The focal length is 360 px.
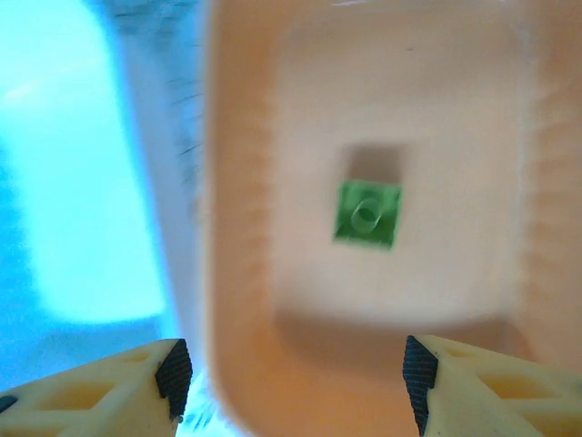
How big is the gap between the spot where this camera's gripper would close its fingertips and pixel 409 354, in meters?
0.029

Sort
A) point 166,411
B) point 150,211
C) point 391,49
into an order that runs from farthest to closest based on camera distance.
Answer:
point 391,49 → point 150,211 → point 166,411

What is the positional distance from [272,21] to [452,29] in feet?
0.308

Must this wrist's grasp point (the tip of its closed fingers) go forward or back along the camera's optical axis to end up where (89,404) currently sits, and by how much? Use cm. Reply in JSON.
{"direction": "back", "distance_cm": 2.5}

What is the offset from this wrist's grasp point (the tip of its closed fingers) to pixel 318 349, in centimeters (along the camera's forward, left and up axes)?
(12.3, -1.4, -4.4)

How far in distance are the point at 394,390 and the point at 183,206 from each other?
0.536 feet

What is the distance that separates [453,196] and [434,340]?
0.410 feet

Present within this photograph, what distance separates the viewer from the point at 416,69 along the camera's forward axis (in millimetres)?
190

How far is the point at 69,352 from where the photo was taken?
26.1cm

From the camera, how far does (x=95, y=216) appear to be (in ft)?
0.811

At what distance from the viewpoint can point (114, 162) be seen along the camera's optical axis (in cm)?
24.0

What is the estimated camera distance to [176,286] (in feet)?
0.589

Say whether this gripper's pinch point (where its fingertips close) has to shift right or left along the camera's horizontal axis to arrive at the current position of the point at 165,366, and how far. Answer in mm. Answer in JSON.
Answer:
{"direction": "left", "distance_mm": 29}

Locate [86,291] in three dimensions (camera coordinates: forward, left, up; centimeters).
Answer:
(25.5, 15.0, -5.3)

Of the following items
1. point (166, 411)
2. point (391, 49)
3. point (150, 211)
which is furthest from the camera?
point (391, 49)

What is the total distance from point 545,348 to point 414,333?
0.062 metres

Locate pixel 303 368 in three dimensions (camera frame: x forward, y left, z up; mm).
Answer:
(214, -6, -90)

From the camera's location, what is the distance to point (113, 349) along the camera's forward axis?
25.4 cm

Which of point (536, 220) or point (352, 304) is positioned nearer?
point (536, 220)

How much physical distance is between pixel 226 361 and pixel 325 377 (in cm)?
6.7

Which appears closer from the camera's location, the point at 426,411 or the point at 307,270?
the point at 426,411

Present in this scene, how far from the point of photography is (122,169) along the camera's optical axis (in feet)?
0.783

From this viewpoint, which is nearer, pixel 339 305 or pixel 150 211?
pixel 150 211

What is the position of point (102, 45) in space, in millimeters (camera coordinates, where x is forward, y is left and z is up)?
(165, 90, 81)

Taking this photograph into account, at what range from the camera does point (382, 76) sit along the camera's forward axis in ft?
0.636

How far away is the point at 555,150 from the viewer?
0.546 feet

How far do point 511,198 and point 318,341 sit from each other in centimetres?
13.4
